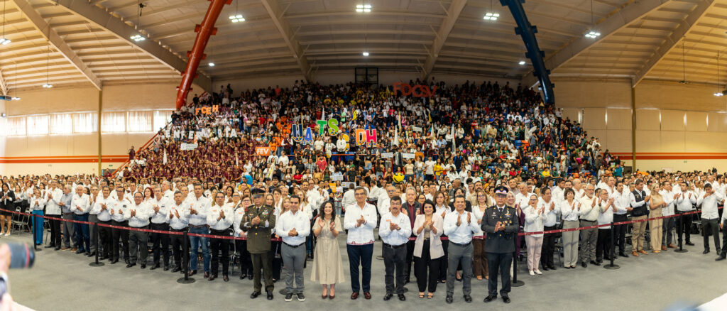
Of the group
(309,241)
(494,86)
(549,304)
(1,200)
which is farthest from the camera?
(494,86)

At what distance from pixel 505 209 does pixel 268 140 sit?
16.3m

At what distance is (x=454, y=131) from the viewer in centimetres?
2227

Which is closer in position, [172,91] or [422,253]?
[422,253]

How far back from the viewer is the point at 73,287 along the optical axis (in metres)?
7.70

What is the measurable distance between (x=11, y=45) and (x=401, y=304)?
28.3m

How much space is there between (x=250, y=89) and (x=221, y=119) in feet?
20.2

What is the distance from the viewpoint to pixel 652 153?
2989 cm

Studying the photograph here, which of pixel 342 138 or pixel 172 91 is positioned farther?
pixel 172 91

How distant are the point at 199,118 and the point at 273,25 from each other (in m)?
8.06

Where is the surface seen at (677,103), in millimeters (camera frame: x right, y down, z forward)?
(22768, -3782, 30438)

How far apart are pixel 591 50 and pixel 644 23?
355 cm

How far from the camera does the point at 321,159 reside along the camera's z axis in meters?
18.6

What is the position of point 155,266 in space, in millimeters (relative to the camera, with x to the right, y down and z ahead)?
(-4442, 2369, 8953)

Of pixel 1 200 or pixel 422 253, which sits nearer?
pixel 422 253

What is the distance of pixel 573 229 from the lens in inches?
340

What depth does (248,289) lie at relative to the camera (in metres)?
7.54

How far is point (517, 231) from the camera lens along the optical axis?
6691mm

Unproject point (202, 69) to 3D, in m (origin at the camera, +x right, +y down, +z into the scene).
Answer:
(-10.75, -5.77, 28.08)

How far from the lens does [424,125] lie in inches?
917

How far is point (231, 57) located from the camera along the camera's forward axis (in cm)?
2559

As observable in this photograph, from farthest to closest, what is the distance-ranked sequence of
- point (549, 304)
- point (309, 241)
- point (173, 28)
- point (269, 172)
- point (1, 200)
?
point (173, 28) → point (269, 172) → point (1, 200) → point (309, 241) → point (549, 304)

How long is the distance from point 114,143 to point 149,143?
521 centimetres
